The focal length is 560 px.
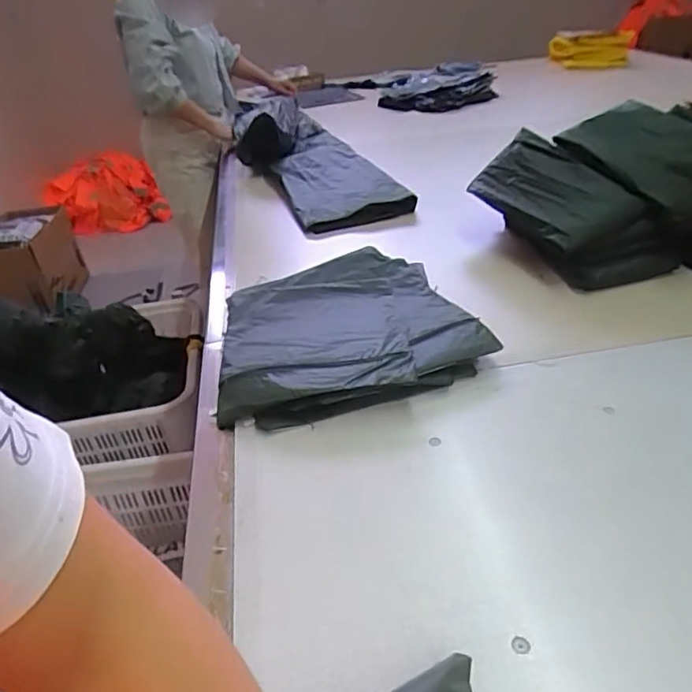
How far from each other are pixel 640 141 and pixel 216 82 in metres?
1.209

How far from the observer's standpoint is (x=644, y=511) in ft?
1.876

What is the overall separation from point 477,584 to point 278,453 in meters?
0.266

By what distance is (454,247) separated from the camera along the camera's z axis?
3.703 ft

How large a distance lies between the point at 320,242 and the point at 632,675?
34.73 inches

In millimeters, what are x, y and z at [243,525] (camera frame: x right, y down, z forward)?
(-106, 184, 573)

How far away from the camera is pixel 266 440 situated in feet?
2.216

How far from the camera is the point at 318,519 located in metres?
0.579

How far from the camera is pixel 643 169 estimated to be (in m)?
0.945

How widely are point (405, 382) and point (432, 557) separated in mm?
228

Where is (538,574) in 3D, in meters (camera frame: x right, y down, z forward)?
(0.179, 0.213, 0.519)

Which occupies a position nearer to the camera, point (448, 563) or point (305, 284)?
point (448, 563)

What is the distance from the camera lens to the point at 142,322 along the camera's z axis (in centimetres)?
175.7

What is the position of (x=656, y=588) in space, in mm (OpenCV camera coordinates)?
(280, 219, 502)

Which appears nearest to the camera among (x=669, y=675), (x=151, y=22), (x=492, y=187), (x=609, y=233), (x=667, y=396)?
(x=669, y=675)

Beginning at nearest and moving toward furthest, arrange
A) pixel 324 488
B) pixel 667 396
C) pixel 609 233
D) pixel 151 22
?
pixel 324 488, pixel 667 396, pixel 609 233, pixel 151 22

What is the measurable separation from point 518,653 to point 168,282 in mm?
2387

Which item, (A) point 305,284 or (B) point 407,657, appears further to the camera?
(A) point 305,284

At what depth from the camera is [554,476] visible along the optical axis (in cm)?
61.2

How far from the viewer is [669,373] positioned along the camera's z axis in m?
0.713

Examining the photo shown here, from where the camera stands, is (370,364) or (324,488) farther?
(370,364)

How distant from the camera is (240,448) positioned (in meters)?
0.657

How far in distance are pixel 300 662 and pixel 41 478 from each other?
12.64 inches
